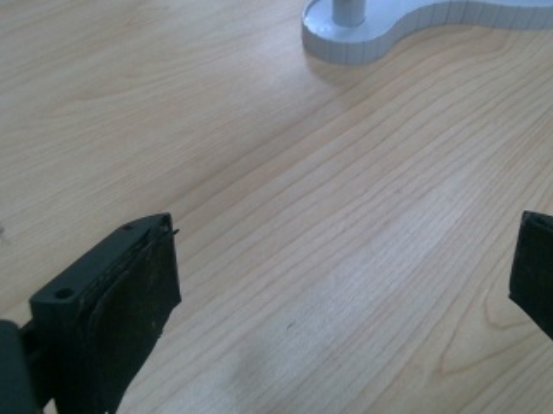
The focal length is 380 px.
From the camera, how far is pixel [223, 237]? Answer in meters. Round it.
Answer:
0.17 m
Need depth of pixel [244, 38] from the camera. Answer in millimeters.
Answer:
247 mm
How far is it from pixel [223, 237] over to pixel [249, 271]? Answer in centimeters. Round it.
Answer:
2 cm
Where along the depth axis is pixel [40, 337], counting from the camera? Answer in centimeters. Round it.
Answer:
6 cm
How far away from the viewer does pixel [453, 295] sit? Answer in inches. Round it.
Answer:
6 in
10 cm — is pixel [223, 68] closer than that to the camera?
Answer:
no
